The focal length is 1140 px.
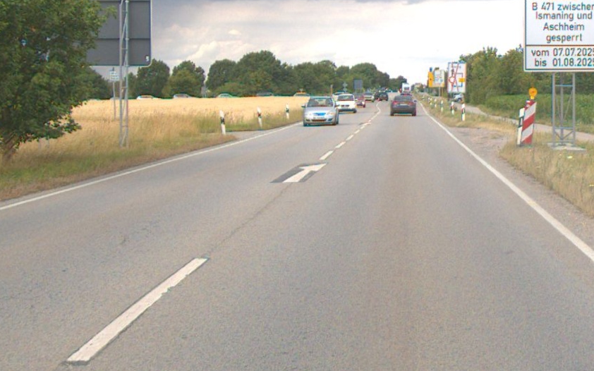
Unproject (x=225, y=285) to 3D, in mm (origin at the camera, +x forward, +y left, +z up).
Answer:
(9119, 548, -738)

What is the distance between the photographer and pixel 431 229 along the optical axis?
1262 centimetres

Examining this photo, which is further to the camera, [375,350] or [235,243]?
[235,243]

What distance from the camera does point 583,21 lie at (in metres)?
27.0

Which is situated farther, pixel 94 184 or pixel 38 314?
pixel 94 184

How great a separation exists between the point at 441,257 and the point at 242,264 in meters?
1.80

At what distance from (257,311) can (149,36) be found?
25.0m

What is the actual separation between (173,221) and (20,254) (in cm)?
278

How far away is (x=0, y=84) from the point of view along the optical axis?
22.0 m

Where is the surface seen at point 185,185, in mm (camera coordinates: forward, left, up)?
(19165, 1809, 4)

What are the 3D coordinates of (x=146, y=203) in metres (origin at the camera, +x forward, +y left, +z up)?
(16.41, 2.09, -0.23)

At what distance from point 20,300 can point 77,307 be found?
2.20 feet

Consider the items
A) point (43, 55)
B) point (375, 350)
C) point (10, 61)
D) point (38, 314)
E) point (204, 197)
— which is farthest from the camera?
point (43, 55)

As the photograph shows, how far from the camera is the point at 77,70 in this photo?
2651cm

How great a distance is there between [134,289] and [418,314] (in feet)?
7.92

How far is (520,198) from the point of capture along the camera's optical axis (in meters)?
16.2

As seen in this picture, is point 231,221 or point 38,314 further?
point 231,221

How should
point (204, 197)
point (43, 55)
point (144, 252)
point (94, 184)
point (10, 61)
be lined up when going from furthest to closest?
point (43, 55)
point (10, 61)
point (94, 184)
point (204, 197)
point (144, 252)

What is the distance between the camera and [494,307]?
8035mm

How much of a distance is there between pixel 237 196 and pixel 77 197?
2.71 metres

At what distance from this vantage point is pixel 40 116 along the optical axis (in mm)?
25544

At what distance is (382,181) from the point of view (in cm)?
1923

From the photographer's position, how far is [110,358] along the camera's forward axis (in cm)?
668
